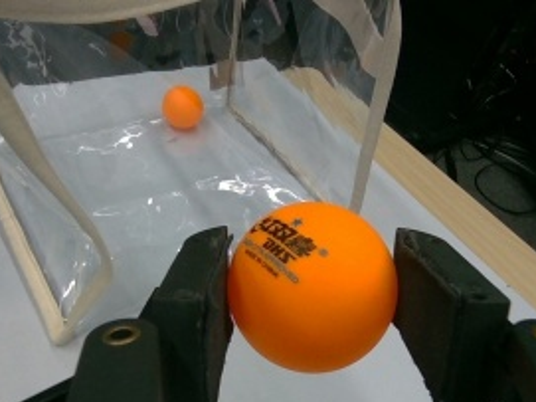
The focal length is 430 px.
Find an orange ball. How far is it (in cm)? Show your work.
Position in the image: (182, 107)
Edge pixels: (182, 86), (182, 127)
Size in the image = 127 − 86 = 41 px
True size ≈ 3.9 cm
Depth = focal length × true size ÷ size in the image = 430 × 3.9 ÷ 41 = 40.9 cm
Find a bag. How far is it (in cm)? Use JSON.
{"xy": [44, 76], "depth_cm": 40.9}
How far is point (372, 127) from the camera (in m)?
0.284
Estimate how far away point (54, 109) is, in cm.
40.2
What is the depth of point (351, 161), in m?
0.448
